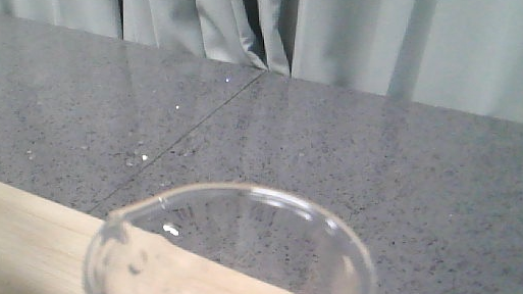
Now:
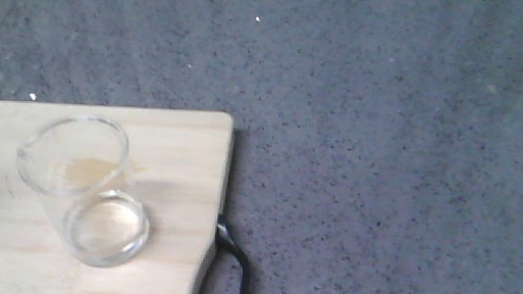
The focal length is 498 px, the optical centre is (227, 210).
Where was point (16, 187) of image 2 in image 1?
out of view
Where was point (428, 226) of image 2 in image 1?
out of view
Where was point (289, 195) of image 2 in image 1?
out of view
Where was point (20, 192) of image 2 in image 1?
out of view
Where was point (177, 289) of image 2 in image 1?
out of view
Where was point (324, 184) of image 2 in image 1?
out of view
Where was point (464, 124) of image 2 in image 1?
out of view
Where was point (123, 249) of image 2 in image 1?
out of view
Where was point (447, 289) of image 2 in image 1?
out of view
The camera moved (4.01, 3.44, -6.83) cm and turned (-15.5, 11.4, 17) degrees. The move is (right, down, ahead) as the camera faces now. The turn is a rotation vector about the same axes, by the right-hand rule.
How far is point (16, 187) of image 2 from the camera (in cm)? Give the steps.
Same point in image 1: out of view, so can't triangulate
Depth by eye ~ 29.1 cm
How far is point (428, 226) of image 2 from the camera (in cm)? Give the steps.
Same point in image 1: out of view, so can't triangulate
Depth by eye ~ 27.9 cm
